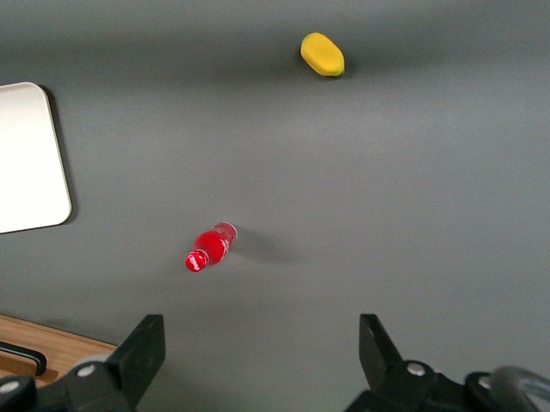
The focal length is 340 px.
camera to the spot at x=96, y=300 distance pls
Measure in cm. It's about 65.6 centimeters away.
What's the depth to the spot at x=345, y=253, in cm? 62.3 centimeters or so.
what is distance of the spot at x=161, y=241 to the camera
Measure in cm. Approximately 63.2 centimeters.
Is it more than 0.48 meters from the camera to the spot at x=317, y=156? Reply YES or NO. YES
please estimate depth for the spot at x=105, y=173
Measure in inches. 24.4 inches or so.
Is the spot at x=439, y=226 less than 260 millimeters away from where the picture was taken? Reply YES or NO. NO
